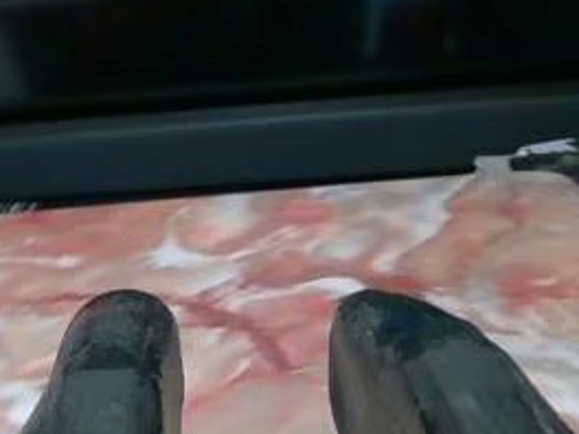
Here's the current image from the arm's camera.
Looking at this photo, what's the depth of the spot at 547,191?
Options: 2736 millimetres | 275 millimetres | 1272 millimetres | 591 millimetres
591 millimetres
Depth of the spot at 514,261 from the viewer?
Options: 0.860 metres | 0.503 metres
0.503 metres
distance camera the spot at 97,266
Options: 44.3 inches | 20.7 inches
20.7 inches
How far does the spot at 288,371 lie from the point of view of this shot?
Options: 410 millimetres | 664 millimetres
410 millimetres
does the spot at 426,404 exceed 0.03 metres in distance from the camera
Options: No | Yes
Yes
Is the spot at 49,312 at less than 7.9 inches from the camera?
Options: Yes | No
No
